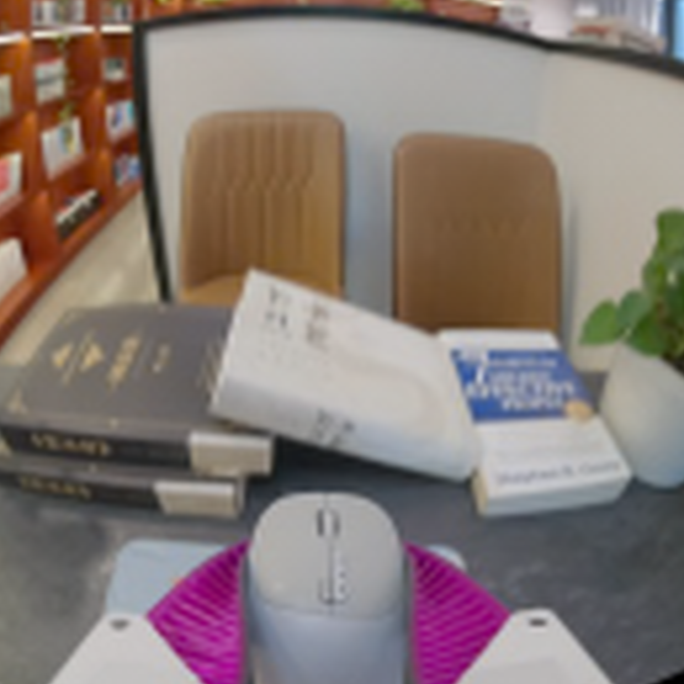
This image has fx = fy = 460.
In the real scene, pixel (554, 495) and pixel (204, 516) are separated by 27.5 cm, point to point.
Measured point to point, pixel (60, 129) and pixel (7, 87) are 59.1 cm apart.
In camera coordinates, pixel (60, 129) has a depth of 211.4 cm.
